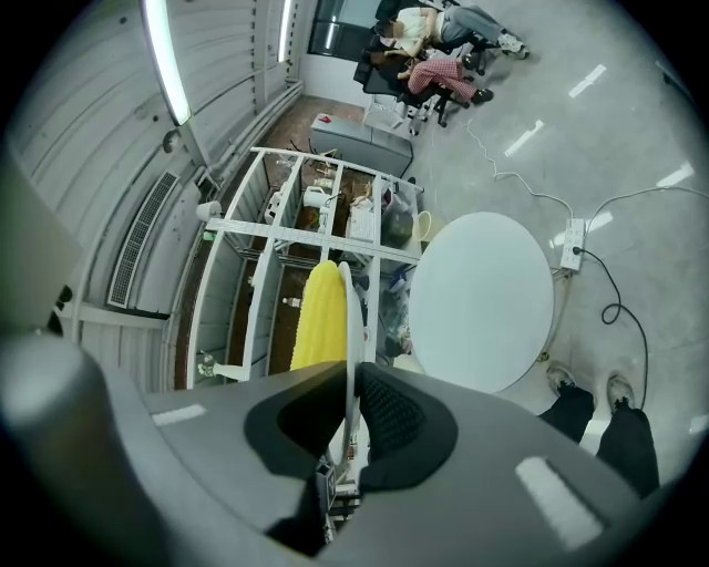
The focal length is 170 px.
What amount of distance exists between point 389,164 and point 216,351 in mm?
3117

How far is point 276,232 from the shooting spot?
1174 mm

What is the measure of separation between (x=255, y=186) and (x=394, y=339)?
2.104 m

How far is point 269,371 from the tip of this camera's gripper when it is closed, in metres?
1.819

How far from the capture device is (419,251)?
4.811 ft

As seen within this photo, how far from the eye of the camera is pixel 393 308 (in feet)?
5.224

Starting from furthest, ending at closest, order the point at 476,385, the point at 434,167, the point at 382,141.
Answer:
the point at 382,141 → the point at 434,167 → the point at 476,385

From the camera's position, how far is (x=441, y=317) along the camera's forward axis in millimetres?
479

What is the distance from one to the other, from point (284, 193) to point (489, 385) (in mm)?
1675

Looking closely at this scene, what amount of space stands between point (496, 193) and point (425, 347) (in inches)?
44.72

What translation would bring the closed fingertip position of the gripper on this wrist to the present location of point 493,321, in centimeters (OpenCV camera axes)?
(31.6, 3.9, 20.4)

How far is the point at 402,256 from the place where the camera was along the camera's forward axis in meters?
1.406

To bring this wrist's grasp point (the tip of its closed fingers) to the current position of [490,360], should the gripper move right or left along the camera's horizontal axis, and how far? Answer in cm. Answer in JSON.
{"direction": "right", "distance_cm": 30.4}

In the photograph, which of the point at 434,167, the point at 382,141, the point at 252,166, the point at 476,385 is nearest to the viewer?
the point at 476,385

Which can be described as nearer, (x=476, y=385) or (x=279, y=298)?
(x=476, y=385)

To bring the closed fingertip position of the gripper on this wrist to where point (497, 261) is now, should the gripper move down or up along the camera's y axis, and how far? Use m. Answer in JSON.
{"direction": "up", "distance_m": 0.097}

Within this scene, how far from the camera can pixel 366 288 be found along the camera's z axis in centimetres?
138.4

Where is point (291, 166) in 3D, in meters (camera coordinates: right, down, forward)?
(-0.669, -1.186, 1.474)

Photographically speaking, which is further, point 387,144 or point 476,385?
point 387,144

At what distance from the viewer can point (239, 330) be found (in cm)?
147.9

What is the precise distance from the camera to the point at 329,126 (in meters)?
1.797

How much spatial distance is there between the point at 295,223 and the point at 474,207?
1.833 m

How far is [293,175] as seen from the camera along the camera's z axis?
1351 mm

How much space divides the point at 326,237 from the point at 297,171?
2.584ft

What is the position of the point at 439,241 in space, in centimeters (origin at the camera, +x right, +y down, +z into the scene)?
(27.9, -13.2, 52.4)

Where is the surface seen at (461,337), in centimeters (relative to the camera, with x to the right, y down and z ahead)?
(28.0, 15.0, 39.3)

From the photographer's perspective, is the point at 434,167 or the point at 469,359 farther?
the point at 434,167
